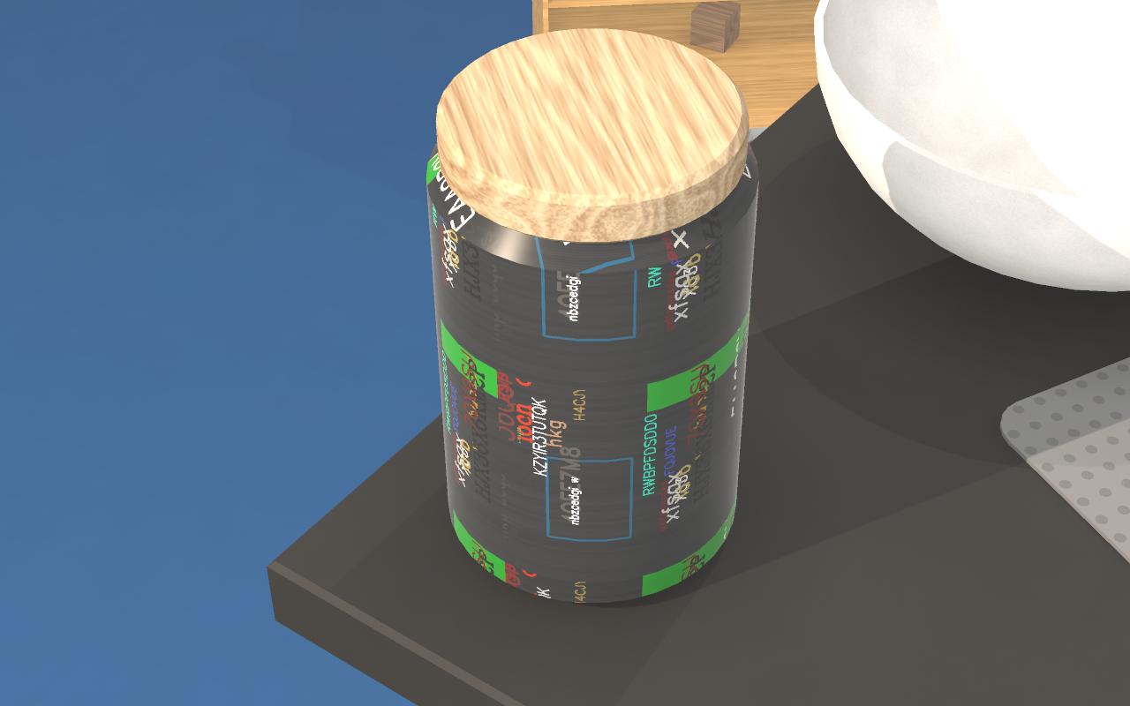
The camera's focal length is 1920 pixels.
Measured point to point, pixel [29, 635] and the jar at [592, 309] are one thousand two hundred sixty millimetres apart.
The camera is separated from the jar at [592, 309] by four hundred eighty-six millimetres.
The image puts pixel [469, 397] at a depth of five hundred twenty-seven millimetres.
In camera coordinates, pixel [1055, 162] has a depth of seven hundred twenty-five millimetres.
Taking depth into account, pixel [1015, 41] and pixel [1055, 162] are fifty-six millimetres apart.
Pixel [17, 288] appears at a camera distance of one thousand nine hundred eighty-eight millimetres.
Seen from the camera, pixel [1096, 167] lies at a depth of seven hundred twenty-three millimetres.
